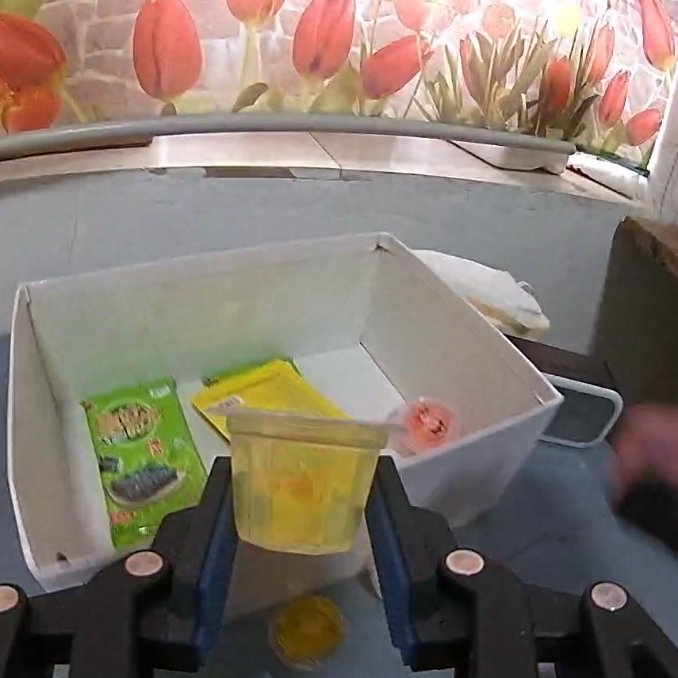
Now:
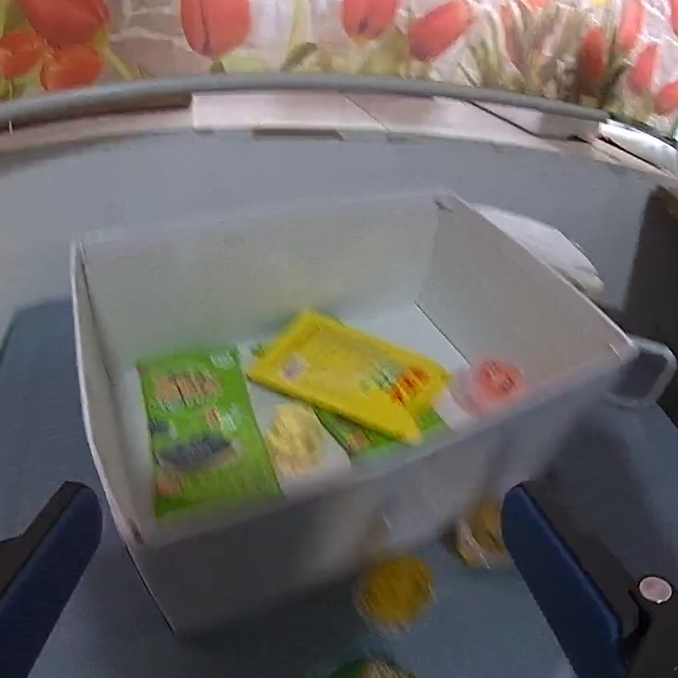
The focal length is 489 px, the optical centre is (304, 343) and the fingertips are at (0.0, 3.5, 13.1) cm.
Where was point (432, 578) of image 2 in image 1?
[345, 616]
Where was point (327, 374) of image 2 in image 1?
[262, 411]
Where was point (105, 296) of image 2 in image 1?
[49, 335]
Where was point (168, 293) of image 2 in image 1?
[110, 332]
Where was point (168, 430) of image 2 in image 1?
[116, 463]
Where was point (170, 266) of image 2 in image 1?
[110, 307]
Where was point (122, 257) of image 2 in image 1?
[64, 298]
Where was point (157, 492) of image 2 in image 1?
[111, 521]
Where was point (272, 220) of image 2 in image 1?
[207, 265]
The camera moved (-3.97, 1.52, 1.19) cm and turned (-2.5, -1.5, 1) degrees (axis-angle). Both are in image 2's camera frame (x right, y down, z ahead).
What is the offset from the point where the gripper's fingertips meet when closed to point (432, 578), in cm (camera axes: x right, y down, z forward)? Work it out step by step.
Same point in image 1: (345, 616)
Lens distortion: too large to triangulate
Estimated depth ≈ 25.4 cm
Right of the camera ≈ 7.4 cm
Down from the camera ≈ 13.7 cm
Offset = (right, down, depth) − fingertips = (7.4, 13.7, 25.4) − (0.0, 3.5, 13.1) = (7.4, 10.2, 12.3) cm
Between the fingers? no
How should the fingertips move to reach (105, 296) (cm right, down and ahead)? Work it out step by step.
Same point in image 1: (49, 335)
Lens distortion: too large to triangulate
Estimated depth ≈ 30.8 cm
Right of the camera ≈ -13.4 cm
Down from the camera ≈ -3.1 cm
Offset = (right, down, depth) − fingertips = (-13.4, -3.1, 30.8) − (0.0, 3.5, 13.1) = (-13.4, -6.6, 17.7) cm
Between the fingers? no
